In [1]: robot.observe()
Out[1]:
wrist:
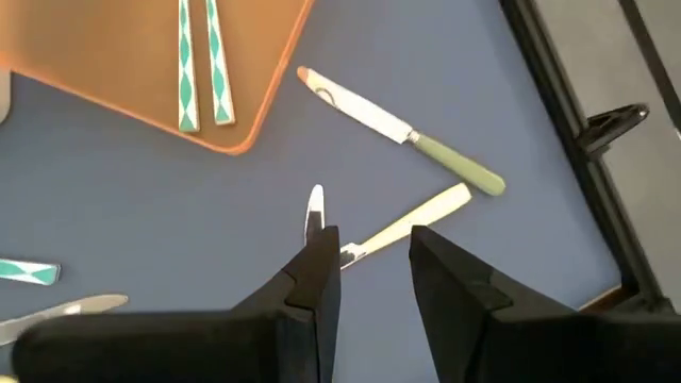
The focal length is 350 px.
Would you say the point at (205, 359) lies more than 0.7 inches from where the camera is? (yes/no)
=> yes
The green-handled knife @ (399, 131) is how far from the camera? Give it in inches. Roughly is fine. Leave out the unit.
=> 12
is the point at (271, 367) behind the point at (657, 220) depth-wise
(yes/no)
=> no
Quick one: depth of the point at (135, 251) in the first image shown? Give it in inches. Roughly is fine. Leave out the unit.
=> 11
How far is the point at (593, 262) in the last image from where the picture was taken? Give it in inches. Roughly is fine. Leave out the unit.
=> 13
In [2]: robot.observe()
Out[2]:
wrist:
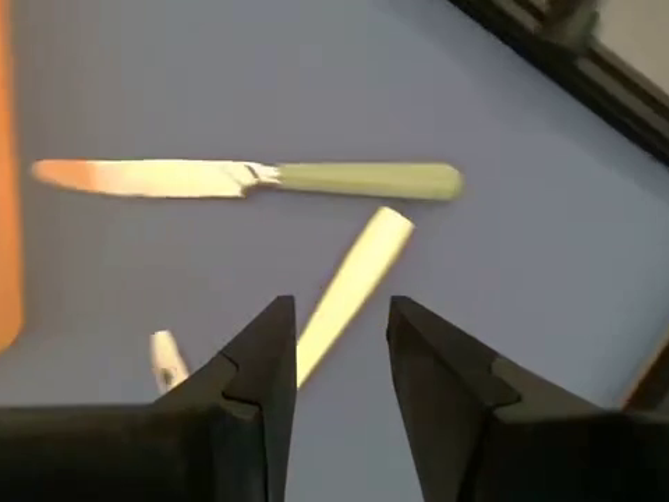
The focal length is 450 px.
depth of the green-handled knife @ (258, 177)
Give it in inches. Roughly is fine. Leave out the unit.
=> 9
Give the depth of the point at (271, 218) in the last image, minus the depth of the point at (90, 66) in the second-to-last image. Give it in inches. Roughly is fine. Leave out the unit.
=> -2
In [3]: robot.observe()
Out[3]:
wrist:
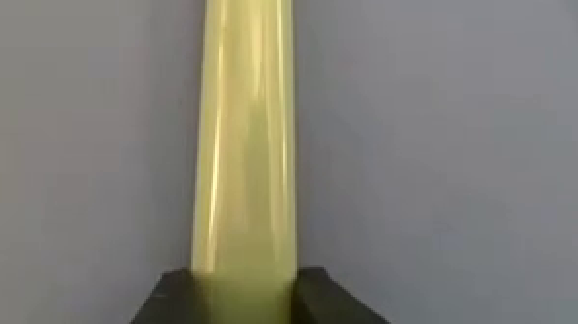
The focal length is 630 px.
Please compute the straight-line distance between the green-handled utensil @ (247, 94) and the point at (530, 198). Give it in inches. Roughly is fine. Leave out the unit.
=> 2
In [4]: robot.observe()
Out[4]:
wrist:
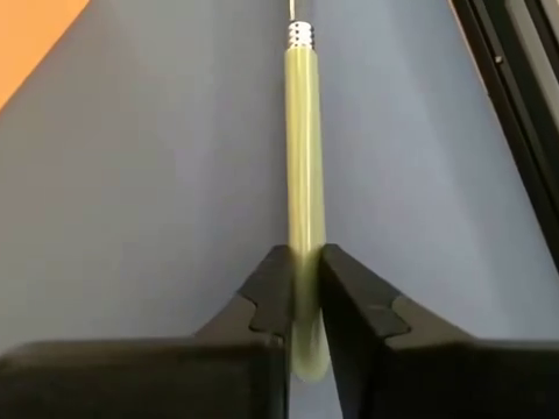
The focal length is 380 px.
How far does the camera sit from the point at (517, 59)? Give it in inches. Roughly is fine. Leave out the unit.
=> 5
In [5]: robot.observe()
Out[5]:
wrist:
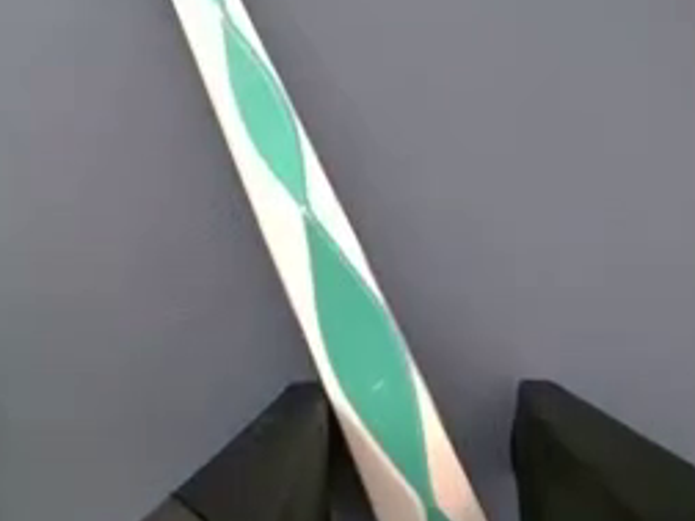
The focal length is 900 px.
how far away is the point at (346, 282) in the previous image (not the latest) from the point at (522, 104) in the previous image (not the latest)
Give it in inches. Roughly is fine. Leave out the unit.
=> 4
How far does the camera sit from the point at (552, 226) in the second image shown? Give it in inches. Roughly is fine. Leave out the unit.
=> 10
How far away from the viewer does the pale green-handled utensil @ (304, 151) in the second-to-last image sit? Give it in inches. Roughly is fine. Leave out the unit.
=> 4
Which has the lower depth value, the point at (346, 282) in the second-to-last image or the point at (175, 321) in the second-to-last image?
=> point at (346, 282) in the second-to-last image
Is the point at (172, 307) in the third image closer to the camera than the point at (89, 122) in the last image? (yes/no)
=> yes
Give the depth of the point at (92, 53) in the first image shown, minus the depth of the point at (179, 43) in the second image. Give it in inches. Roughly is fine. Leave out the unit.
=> 2
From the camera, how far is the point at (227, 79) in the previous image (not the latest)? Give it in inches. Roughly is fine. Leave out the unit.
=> 5
